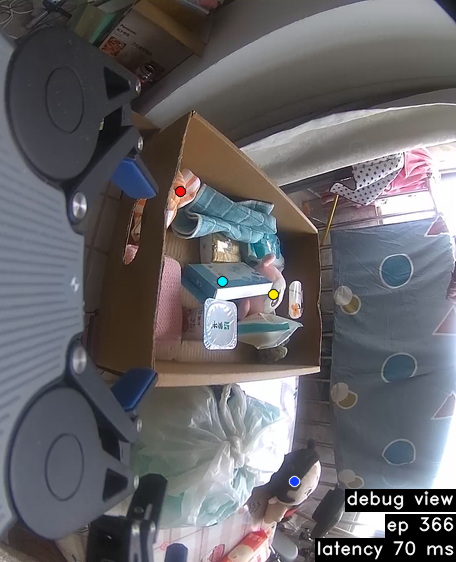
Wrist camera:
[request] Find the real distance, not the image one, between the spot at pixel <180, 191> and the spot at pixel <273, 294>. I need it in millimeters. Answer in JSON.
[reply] {"result_mm": 210}
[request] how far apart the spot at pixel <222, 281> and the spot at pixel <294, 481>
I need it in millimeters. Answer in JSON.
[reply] {"result_mm": 442}
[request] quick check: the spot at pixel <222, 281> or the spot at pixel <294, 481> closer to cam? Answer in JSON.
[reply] {"result": "spot at pixel <222, 281>"}
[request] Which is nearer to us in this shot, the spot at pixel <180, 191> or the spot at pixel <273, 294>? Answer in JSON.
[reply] {"result": "spot at pixel <180, 191>"}
